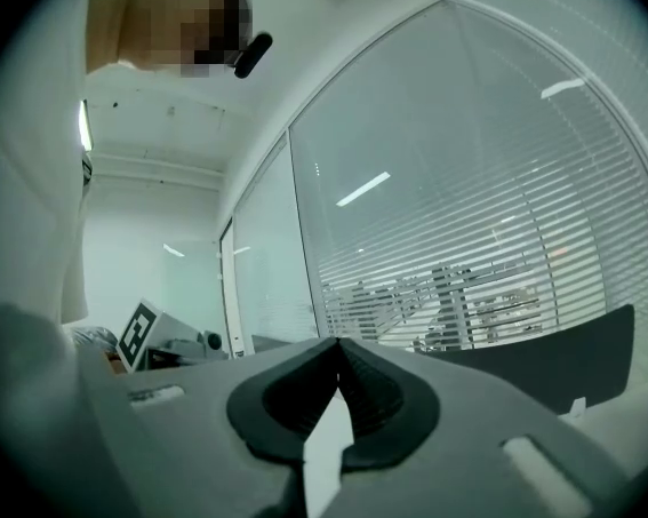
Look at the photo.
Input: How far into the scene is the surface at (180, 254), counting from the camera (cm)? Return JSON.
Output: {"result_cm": 216.7}
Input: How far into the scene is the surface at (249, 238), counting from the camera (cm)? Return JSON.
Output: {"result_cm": 143.7}
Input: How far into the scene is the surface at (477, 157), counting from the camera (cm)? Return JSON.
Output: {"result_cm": 31.2}
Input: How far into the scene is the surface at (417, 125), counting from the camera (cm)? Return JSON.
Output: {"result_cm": 42.6}
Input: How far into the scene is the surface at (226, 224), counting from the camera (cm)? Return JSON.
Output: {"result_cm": 215.5}
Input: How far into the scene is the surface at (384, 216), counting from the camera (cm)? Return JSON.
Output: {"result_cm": 53.2}
